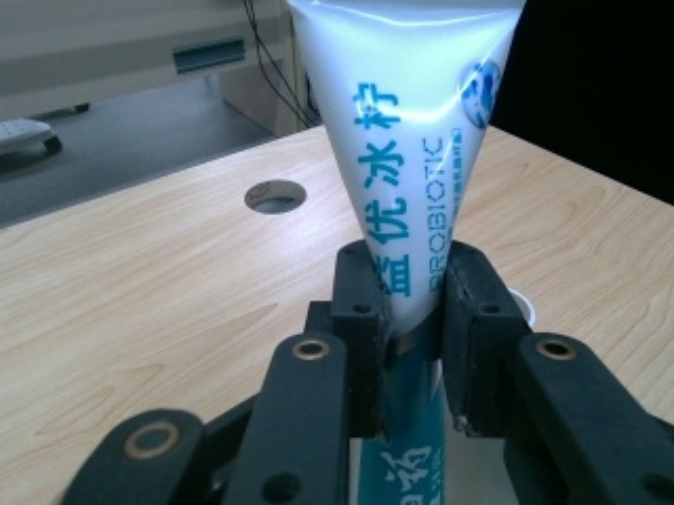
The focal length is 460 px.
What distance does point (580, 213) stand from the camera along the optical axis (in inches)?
13.70

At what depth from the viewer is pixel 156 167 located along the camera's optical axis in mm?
1554

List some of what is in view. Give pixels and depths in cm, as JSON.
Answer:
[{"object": "toothpaste tube", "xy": [403, 158], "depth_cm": 7.7}]

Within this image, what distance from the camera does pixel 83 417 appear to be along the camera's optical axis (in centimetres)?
22.8

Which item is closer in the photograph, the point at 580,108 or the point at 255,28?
the point at 580,108

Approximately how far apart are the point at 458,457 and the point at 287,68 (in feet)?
4.74

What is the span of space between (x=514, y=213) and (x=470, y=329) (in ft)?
0.98

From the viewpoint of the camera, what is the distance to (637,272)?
0.30m

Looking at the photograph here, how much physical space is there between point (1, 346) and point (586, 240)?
1.240 ft

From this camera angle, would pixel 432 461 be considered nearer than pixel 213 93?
Yes

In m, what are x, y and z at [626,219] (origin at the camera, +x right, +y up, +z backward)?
(0.224, 0.025, -0.340)

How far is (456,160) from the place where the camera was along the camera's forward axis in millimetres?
78

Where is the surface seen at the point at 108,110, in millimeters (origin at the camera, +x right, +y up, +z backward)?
(-927, 579, -1902)

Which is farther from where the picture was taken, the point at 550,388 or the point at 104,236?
the point at 104,236

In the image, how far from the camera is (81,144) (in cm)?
168.6

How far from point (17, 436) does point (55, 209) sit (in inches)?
53.43

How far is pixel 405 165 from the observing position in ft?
0.26

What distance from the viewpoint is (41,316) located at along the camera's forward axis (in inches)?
10.92
